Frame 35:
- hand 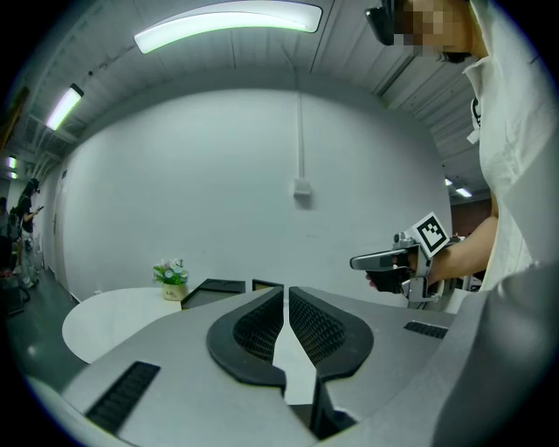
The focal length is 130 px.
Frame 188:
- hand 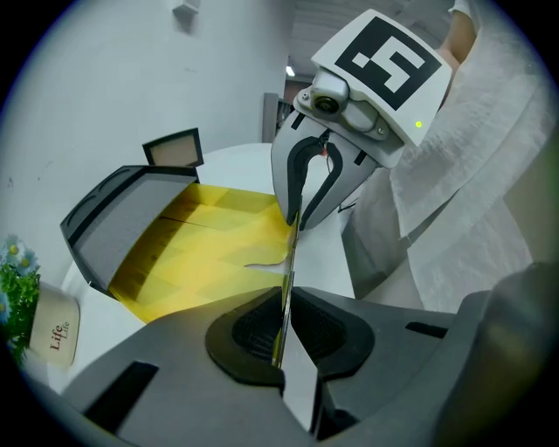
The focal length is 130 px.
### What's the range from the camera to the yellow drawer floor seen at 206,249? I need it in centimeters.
16.3 cm

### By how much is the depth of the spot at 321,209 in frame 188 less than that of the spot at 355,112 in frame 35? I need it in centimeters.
71.2 cm

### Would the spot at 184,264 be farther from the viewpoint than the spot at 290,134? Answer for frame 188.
Yes

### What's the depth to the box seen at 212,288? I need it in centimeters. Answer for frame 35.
51.4 cm

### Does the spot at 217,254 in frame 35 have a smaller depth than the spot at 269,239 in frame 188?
No

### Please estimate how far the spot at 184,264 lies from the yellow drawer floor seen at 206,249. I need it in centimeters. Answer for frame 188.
3.5 cm

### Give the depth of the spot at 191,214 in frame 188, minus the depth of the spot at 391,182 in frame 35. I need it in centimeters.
-63.1 cm

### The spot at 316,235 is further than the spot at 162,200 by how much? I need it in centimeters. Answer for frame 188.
7.7 cm

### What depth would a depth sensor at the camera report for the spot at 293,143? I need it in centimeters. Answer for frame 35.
74.8 cm

